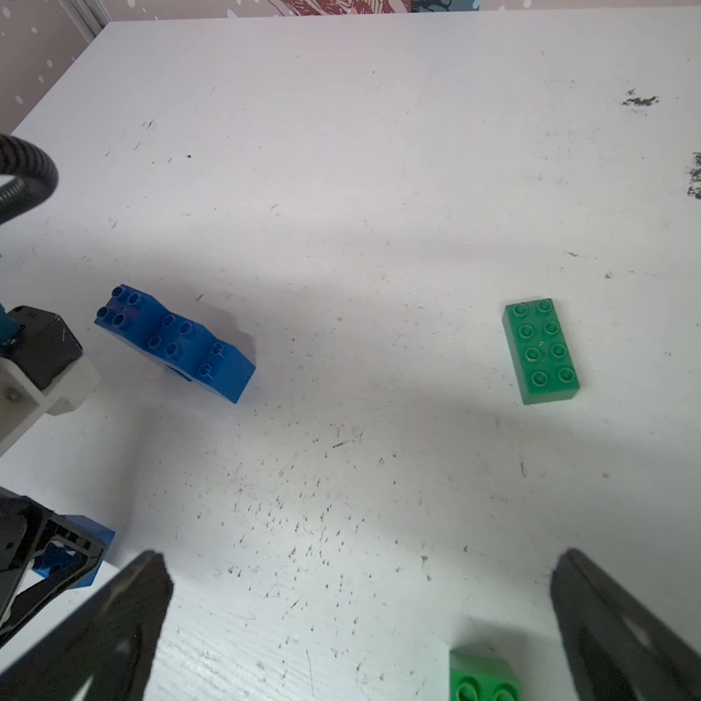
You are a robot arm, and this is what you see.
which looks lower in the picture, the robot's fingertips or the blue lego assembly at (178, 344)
the robot's fingertips
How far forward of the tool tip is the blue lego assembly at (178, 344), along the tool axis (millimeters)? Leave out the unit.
176
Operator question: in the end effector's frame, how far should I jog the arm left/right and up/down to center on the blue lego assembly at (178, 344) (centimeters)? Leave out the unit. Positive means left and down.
[12.5, 3.0]
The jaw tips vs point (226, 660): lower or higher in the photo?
higher
